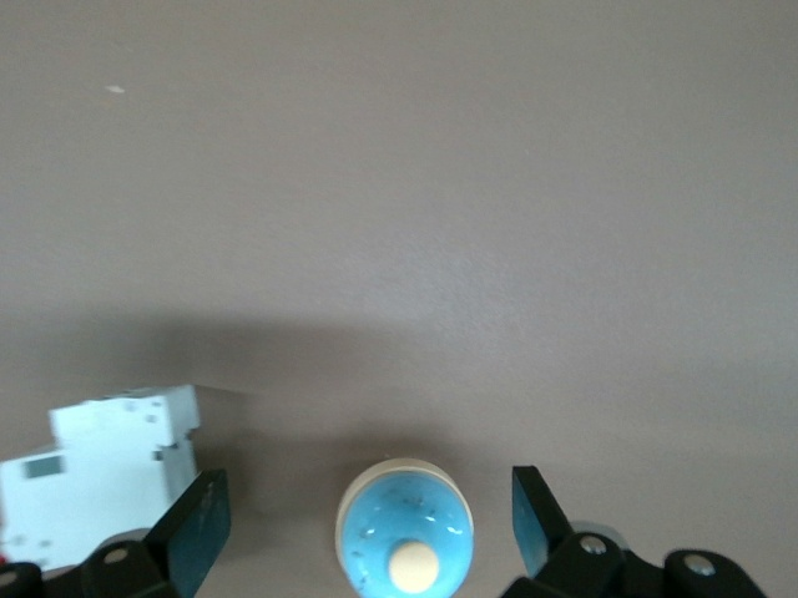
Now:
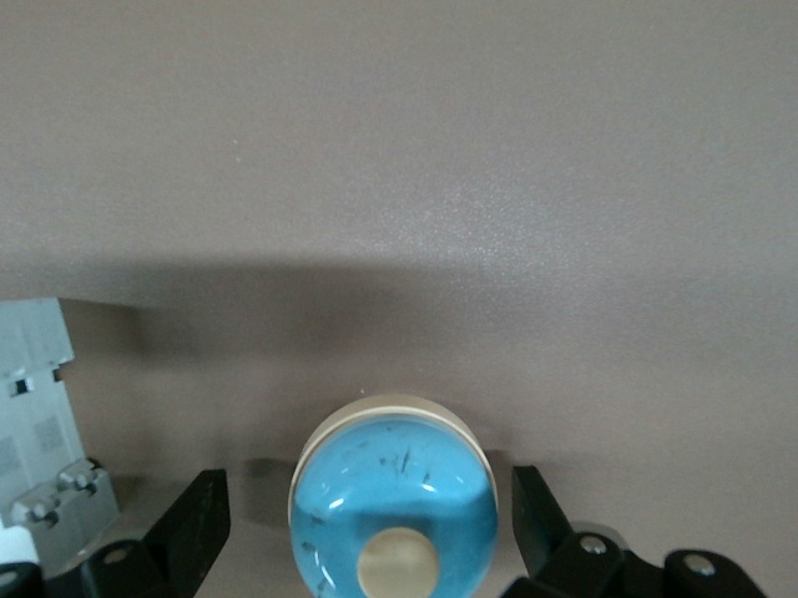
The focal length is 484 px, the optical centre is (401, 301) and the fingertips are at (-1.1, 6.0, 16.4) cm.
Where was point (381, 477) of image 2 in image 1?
[402, 512]
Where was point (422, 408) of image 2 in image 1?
[428, 468]
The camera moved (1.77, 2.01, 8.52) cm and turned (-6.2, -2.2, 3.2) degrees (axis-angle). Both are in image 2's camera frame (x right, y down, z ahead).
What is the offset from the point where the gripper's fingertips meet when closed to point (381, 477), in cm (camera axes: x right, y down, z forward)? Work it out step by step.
Same point in image 1: (402, 512)
Lens distortion: small
With the camera's turn undone = (402, 512) rotated by (6.2, 2.2, -3.2) degrees = (430, 452)
Parallax in x = 430 - 381 = 49 px
Pixels from centre = 430 - 401 = 29 px
Depth = (focal length * move right - pixels from centre * move ahead) / parallax = (484 * 1.77 - 29 * 8.52) / 49 = (856.68 - 247.08) / 49 = 609.6 / 49 = 12.4 cm
Right of the camera = (x - centre x) * depth / focal length = (381 - 401) * 12.4 / 484 = -0.5 cm
Down from the camera = (y - centre y) * depth / focal length = (477 - 301) * 12.4 / 484 = 4.5 cm
Offset = (right, down, depth) - fingertips = (-0.5, 4.5, 12.4) - (-1.1, 6.0, 16.4) = (0.6, -1.5, -4.0) cm
If I closed now, would that point be between the fingertips? no
